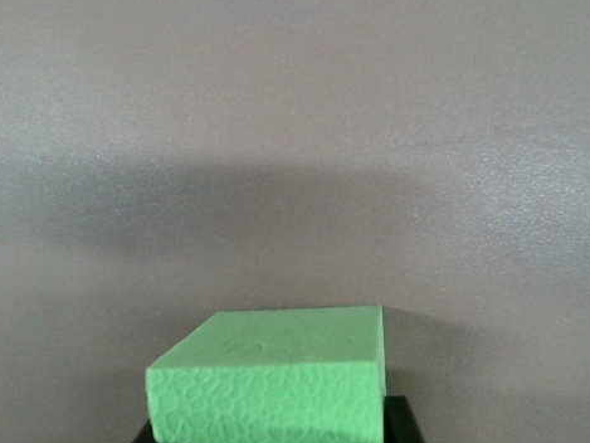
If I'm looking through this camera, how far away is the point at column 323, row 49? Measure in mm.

Approx. 169 millimeters.

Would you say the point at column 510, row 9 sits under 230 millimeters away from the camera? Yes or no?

Yes.

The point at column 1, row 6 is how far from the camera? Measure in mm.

Approx. 186 millimeters.

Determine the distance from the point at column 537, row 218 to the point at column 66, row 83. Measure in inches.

Approx. 6.9 inches.

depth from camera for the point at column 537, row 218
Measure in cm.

Approx. 16.1 centimeters.

